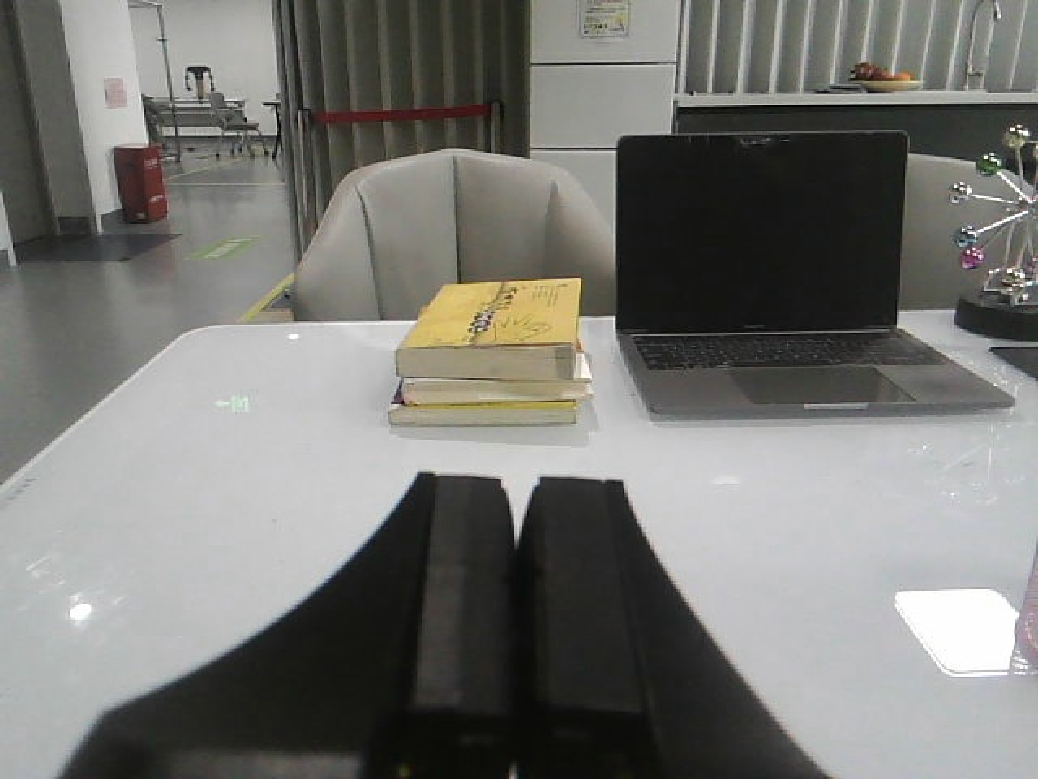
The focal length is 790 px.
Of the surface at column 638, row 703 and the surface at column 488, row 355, the surface at column 638, row 703 is higher.
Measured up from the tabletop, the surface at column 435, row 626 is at 21 cm.
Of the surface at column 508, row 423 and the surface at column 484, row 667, the surface at column 484, row 667 is higher.
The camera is 27 cm above the tabletop.
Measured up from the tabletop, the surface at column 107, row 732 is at 22 cm.
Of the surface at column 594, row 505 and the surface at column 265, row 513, the surface at column 265, row 513 is lower.
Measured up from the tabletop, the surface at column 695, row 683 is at 21 cm.
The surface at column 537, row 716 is 22 cm above the tabletop.
